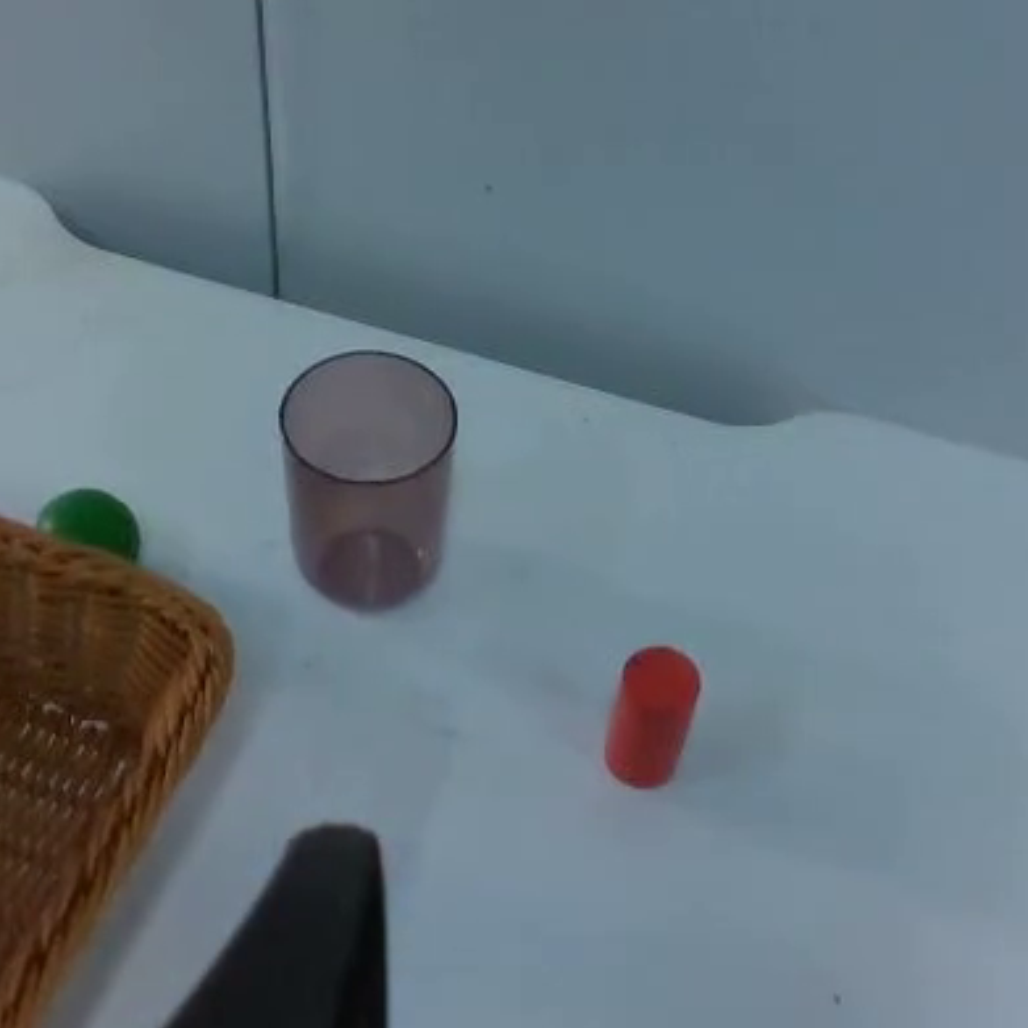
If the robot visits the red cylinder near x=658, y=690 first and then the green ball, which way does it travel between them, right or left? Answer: left
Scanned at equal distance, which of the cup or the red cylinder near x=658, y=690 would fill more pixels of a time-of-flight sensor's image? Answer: the cup
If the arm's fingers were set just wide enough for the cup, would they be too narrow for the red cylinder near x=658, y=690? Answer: no
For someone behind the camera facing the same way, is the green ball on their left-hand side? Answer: yes
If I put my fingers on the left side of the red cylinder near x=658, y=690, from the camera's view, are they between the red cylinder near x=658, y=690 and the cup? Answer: yes
